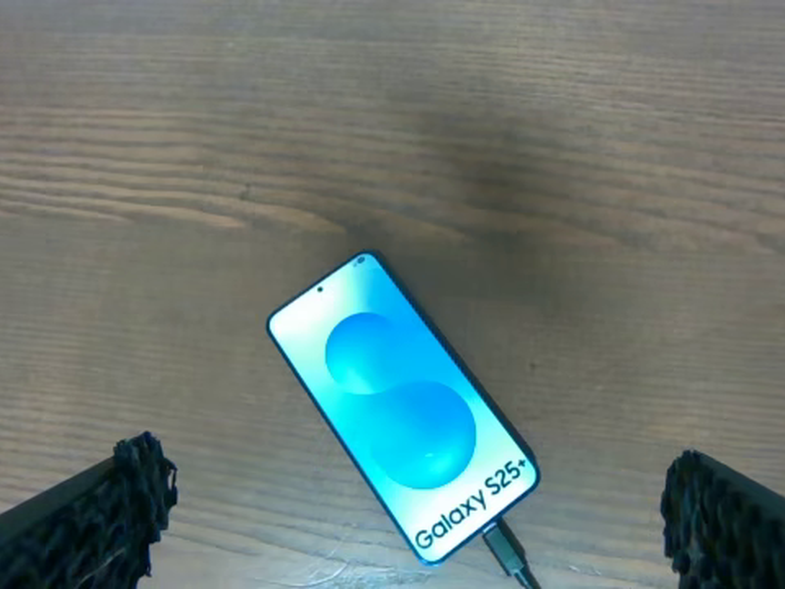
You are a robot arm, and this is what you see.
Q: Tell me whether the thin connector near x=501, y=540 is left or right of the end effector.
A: right
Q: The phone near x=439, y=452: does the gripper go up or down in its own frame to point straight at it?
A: down
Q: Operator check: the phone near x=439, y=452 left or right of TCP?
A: right
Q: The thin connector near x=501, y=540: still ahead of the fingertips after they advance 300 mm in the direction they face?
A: no
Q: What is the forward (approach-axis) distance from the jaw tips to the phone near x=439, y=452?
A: 13.5 cm
